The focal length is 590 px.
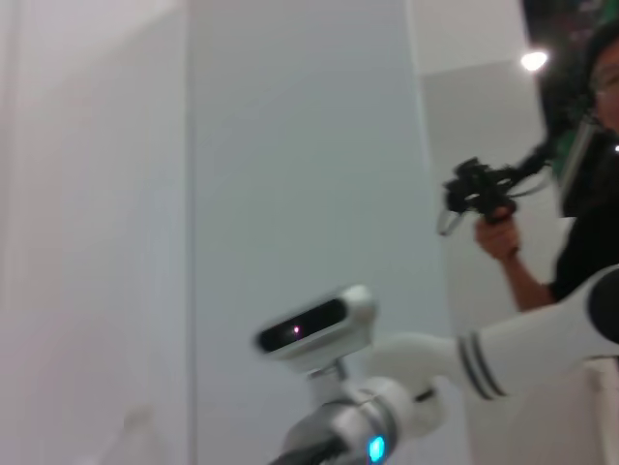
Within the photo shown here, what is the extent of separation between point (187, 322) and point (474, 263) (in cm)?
114.6

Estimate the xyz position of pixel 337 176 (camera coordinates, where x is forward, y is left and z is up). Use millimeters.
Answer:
(943, -54, 94)

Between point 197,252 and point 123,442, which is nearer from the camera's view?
point 123,442

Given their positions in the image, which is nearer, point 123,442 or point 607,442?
point 123,442

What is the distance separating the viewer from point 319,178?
0.949 meters

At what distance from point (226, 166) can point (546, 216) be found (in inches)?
46.01

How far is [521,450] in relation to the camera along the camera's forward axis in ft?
5.624

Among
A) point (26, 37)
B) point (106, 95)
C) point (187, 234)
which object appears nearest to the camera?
point (26, 37)

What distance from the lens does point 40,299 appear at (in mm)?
616

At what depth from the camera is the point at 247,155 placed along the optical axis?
0.991 meters

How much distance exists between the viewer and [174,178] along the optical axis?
3.179 feet

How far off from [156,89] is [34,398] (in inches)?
21.22

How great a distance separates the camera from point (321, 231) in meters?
0.925

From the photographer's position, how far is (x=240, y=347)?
0.903 metres

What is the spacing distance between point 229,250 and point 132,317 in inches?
8.56

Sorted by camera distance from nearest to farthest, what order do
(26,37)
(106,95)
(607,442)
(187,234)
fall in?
(26,37) → (106,95) → (187,234) → (607,442)

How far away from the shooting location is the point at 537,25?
3.148 meters

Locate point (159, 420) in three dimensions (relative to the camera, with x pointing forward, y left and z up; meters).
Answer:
(0.807, 0.196, -0.253)

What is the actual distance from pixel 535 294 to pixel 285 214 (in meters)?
0.453

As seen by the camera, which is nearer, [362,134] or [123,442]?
[123,442]

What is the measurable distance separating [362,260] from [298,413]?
24.3 centimetres

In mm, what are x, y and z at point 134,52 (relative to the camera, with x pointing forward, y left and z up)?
(904, 256, 278)

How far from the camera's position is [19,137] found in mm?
624
